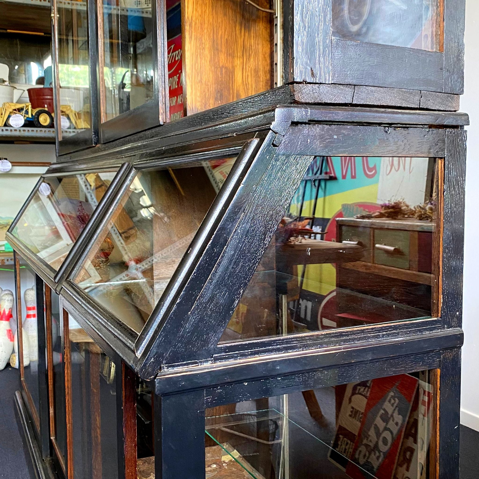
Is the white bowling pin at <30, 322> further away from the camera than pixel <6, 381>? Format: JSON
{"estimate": false}
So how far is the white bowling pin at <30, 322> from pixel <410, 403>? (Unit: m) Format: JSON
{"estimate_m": 2.37}
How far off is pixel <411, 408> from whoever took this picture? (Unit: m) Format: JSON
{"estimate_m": 1.91}
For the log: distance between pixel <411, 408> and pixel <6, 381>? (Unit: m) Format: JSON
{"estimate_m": 3.69}
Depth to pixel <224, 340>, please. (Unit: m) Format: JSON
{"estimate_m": 1.66}
